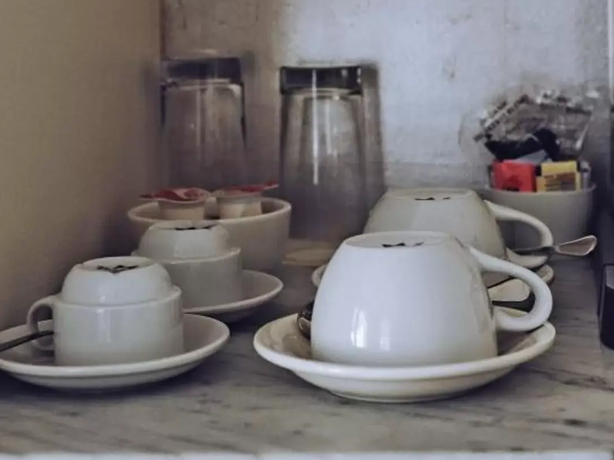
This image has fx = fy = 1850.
<question>Distance of the stacked cup and saucer near (x=412, y=313) from the lens? Use m.</question>
<answer>0.96 m</answer>
<question>Estimate the camera's range to the clear tumbler glass near (x=330, y=150). Use m.</question>
<answer>1.34 m</answer>
<question>Which one is more distant from the lens: the white saucer near (x=396, y=376) or the spot at pixel (x=466, y=23)?</question>
<answer>The spot at pixel (x=466, y=23)</answer>
<question>depth from camera for the white ceramic cup near (x=413, y=302)
Use m.</question>
<answer>0.96 m</answer>
<question>Depth reading at the spot at pixel (x=525, y=124)? Use m.</question>
<answer>1.40 m</answer>
<question>Would the spot at pixel (x=477, y=144) be more than 0.8 m from the camera in this shot?</question>
<answer>Yes</answer>
